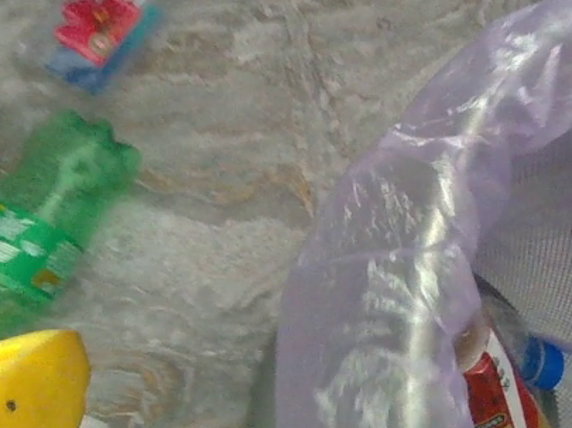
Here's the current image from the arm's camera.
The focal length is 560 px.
[request] From the camera's view, which side of the gripper is the blue-capped bottle at (100, 21) not on, left or right?
Options: right | left
[reply] right
[request] Someone facing the camera is told to glance toward the blue-capped bottle at (100, 21). With 12 o'clock straight ahead, should they glance nearer 9 o'clock or 3 o'clock?
Options: 9 o'clock | 3 o'clock
[reply] 3 o'clock
